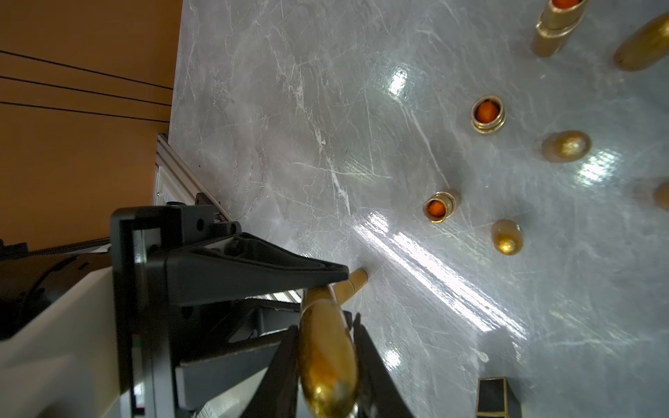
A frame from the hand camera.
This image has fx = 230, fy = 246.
Let me know the depth of point 414,154. [centimeters] -> approx. 21.9 cm
Give an estimate of the distance between point 177,57 and point 373,125. [centimeters] -> approx. 44.2 cm
Camera distance of point 490,297 in centimeters? -> approx. 19.8 cm
